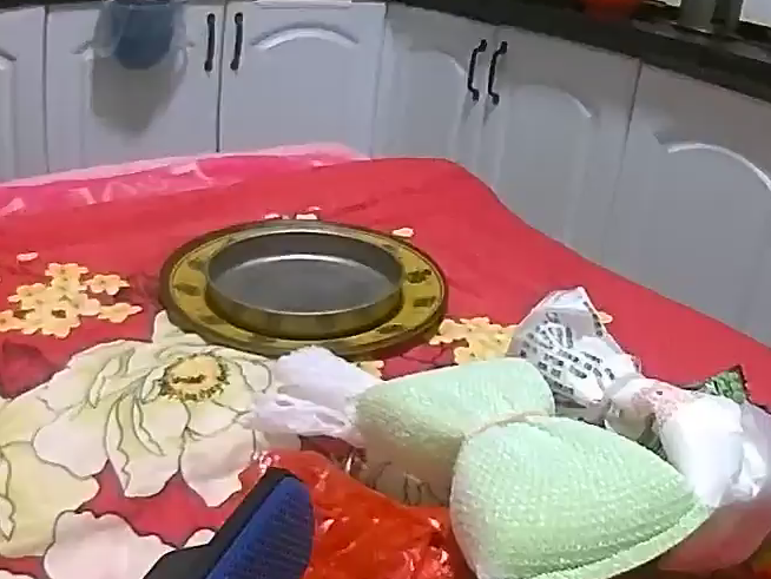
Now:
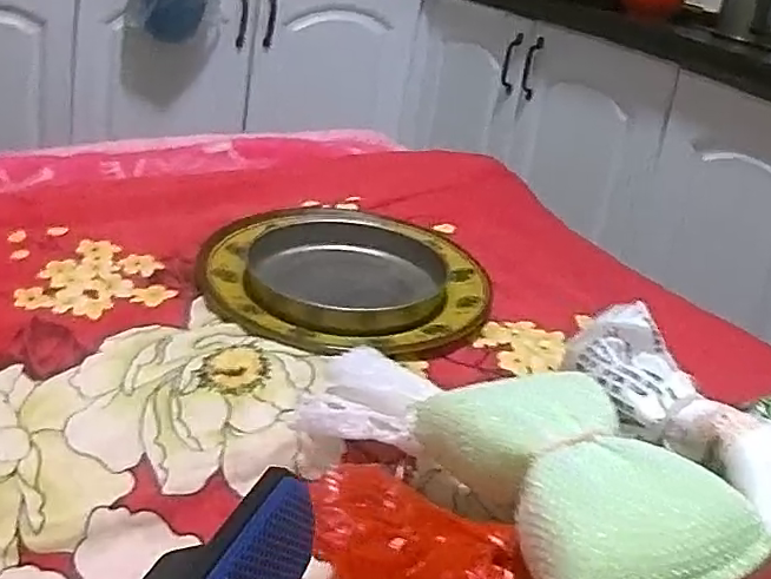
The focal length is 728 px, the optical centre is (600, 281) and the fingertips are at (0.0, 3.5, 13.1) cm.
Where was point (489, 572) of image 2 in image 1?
[425, 553]
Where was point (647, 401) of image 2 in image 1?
[587, 383]
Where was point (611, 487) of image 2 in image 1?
[538, 464]
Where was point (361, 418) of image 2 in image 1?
[309, 413]
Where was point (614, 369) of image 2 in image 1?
[555, 354]
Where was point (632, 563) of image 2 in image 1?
[554, 535]
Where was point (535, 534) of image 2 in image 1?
[462, 512]
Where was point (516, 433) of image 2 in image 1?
[448, 416]
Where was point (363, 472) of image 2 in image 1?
[302, 460]
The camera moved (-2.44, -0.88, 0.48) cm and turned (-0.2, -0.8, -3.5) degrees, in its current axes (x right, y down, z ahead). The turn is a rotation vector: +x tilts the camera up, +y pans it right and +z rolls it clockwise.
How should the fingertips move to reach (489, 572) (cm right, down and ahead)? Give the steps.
In image 1: (425, 553)
Lens distortion: too large to triangulate
Depth ≈ 22.5 cm
Right of the camera ≈ -3.7 cm
Down from the camera ≈ 9.6 cm
Offset = (right, down, depth) - fingertips = (-3.7, 9.6, 22.5) - (0.0, 3.5, 13.1) = (-3.7, 6.1, 9.4) cm
Between the fingers? no
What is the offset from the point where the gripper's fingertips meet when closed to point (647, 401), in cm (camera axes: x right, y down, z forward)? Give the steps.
In image 1: (587, 383)
Lens distortion: small
With the camera's turn undone = (587, 383) rotated by (0.2, 0.8, 3.5) degrees = (591, 380)
Disparity in x = 591 - 647 = -56 px
Pixels from centre = 591 - 600 = -9 px
Depth = (focal length · move right - pixels from centre · move ahead) / disparity = (728 · (-2.44) - (-9) · 0.48) / (-56) = (-1776.32 - (-4.32)) / (-56) = -1772 / (-56) = 31.6 cm
Right of the camera = (x - centre x) · depth / focal length = (647 - 600) · 31.6 / 728 = 2.0 cm
Down from the camera = (y - centre y) · depth / focal length = (401 - 281) · 31.6 / 728 = 5.2 cm
Offset = (right, down, depth) - fingertips = (2.0, 5.2, 31.6) - (0.0, 3.5, 13.1) = (2.0, 1.7, 18.5) cm
Between the fingers? no
